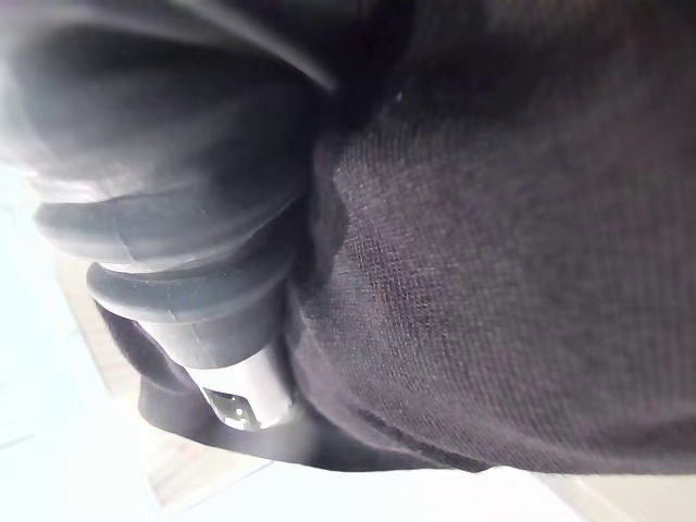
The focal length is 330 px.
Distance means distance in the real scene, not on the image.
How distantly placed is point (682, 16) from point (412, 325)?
52 millimetres

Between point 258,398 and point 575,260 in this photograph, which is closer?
point 575,260

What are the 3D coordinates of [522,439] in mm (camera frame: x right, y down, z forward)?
(33, 30, 60)

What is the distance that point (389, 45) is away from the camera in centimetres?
5.3

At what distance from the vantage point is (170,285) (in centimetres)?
6.1

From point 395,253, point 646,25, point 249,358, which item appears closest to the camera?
point 646,25

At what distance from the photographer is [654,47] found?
0.117 feet

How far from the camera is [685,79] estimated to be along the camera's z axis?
3.5 cm

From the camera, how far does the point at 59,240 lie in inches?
2.23

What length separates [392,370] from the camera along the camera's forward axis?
66mm

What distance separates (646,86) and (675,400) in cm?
4.0

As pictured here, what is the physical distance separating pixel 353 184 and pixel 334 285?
21mm

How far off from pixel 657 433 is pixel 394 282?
0.145ft

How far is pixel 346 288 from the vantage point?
6.5 cm

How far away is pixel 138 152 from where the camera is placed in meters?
0.047

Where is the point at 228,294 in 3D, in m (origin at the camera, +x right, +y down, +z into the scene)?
(-0.021, 0.004, 0.062)

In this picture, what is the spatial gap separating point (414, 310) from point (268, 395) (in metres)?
0.061

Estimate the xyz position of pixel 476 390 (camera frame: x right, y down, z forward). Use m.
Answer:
(0.025, 0.021, 0.059)

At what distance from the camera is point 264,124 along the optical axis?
54 mm

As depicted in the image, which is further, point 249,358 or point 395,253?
point 249,358

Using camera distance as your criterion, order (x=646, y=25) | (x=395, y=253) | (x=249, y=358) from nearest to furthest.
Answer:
(x=646, y=25)
(x=395, y=253)
(x=249, y=358)

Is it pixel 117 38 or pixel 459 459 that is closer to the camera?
pixel 117 38

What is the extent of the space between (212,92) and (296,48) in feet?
0.047
